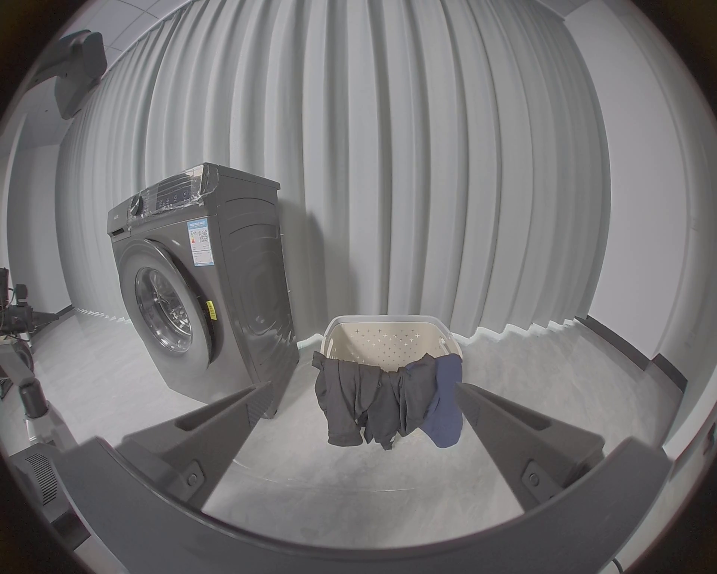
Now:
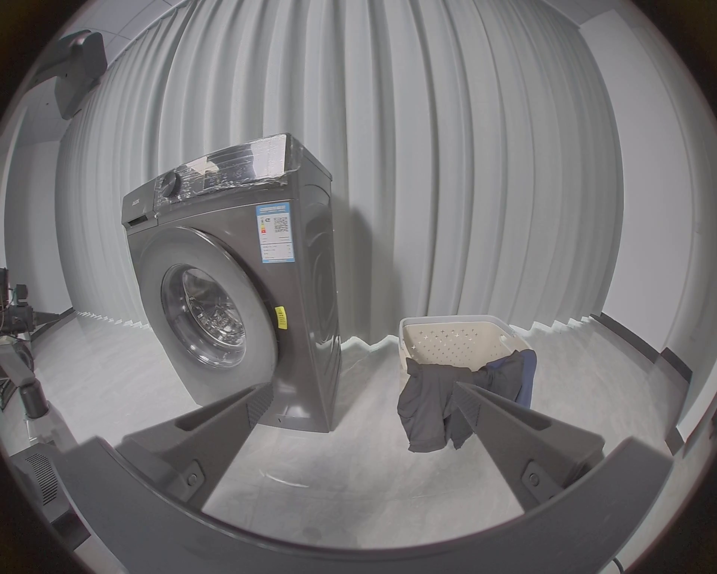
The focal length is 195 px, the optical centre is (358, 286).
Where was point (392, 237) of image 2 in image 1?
[347, 239]
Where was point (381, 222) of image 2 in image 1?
[333, 225]
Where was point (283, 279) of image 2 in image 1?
[209, 279]
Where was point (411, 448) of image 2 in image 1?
[330, 441]
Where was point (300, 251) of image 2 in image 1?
[220, 256]
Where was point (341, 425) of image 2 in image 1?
[284, 413]
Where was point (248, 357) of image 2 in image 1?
[193, 343]
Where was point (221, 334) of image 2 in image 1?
[181, 323]
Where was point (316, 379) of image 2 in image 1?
[246, 365]
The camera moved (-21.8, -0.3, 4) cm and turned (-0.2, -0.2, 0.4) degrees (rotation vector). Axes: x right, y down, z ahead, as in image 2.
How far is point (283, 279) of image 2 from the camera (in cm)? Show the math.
In image 1: (209, 279)
Lens distortion: too large to triangulate
Depth by eye ≈ 36.7 cm
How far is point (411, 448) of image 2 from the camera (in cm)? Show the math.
In image 1: (330, 441)
Lens distortion: too large to triangulate
Depth by eye ≈ 42.0 cm
